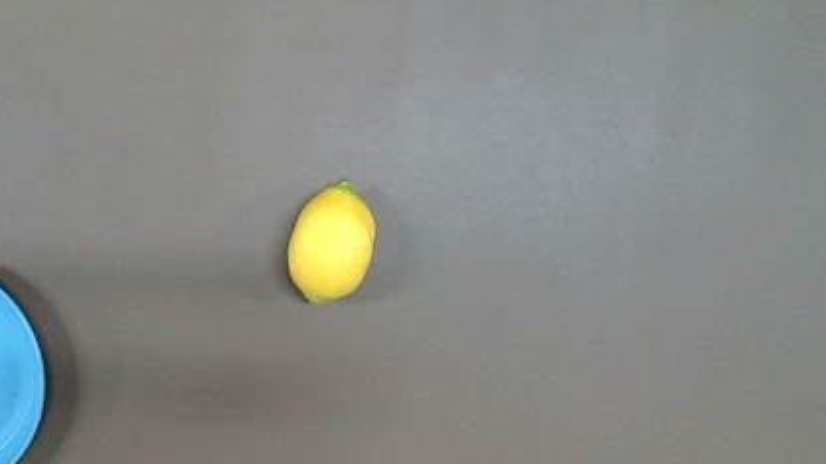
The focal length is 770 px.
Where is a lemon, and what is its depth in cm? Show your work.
Pixel: (334, 243)
Endpoints: (331, 186), (331, 301)
Apparent span = 301 - 186 = 115 px
Physical span ≈ 8.3 cm
Depth = focal length * physical span / apparent span = 770 * 8.3 / 115 = 55.6 cm
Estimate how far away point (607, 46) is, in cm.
57.8
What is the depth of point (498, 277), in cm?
60.1
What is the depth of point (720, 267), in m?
0.592
